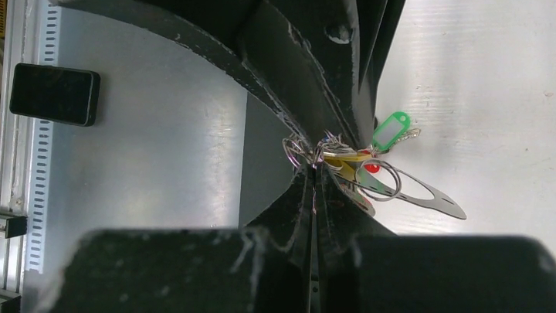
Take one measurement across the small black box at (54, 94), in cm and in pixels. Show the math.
Physical size ≈ 7.9 cm
Opposite edges: (51, 121), (58, 67)
Apparent size = √((58 - 51)² + (121 - 67)²) = 54 px
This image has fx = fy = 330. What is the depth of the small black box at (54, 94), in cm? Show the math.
Depth = focal length · physical size / apparent size = 330 · 7.9 / 54 = 48.3 cm
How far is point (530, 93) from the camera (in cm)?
31.9
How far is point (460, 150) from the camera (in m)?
0.34
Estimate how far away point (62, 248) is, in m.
0.48
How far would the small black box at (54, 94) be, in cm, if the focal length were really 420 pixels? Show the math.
Depth = focal length · physical size / apparent size = 420 · 7.9 / 54 = 61.4 cm
